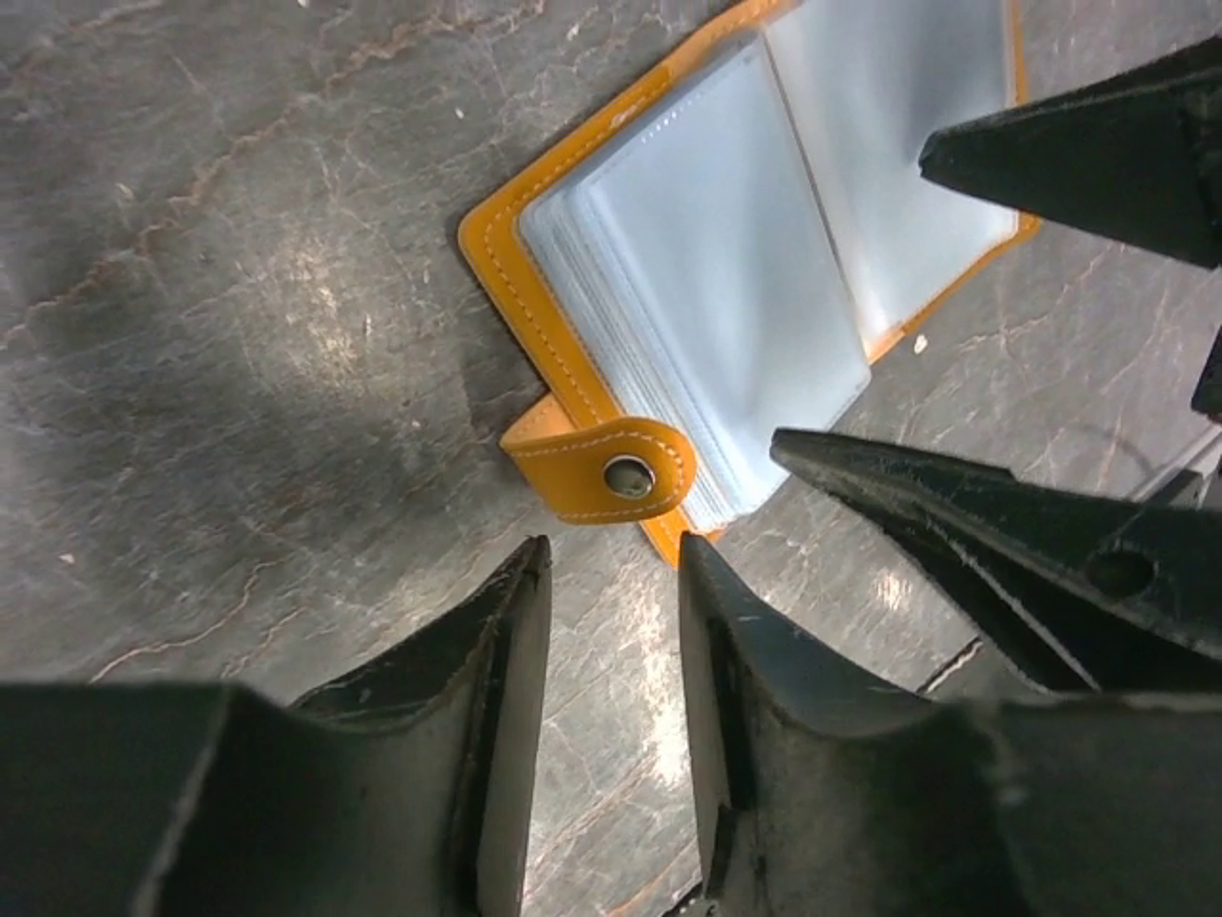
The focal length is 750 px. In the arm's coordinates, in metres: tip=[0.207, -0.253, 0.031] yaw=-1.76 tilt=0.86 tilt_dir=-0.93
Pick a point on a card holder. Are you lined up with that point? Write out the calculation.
Card holder: pixel (575, 444)
Going straight down, the gripper lands at: (546, 525)
Error right in the picture ≈ -0.012 m (measured in the arm's xy plane; from this camera angle, the point appears right of the landing spot)
Error up in the picture ≈ 0.026 m
Picture right, in the arm's axes = (cos(yaw), sin(yaw)) = (cos(-1.76), sin(-1.76)) = (-0.188, -0.982)
Picture up, in the arm's axes = (-sin(yaw), cos(yaw)) = (0.982, -0.188)
Move = error right * picture right + error up * picture up = -0.012 * (-0.188, -0.982) + 0.026 * (0.982, -0.188) = (0.028, 0.007) m
Goal = tip + move = (0.207, -0.253) + (0.028, 0.007) = (0.235, -0.246) m
Distance to move = sqrt(0.028^2 + 0.007^2) = 0.029 m
Lined up (within 0.02 m)? 0.029 >= 0.02, so no
